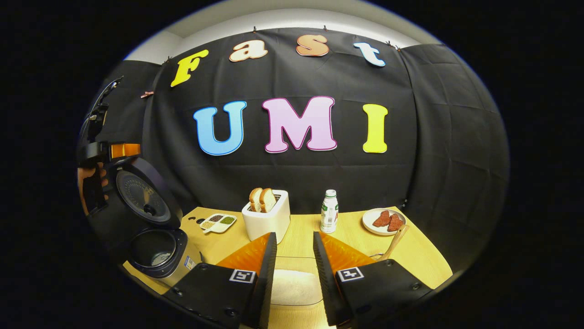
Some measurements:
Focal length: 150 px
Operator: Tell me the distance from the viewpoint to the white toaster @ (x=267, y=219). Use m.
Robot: about 0.438 m
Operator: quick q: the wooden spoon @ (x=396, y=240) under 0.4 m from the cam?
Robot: yes
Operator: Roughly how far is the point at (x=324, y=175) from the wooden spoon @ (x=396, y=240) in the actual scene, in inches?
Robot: about 21.9 in
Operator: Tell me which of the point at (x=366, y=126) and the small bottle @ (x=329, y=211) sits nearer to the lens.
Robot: the small bottle @ (x=329, y=211)
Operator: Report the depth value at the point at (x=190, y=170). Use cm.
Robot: about 69.6 cm
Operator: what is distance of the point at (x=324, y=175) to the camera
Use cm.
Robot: about 77.6 cm
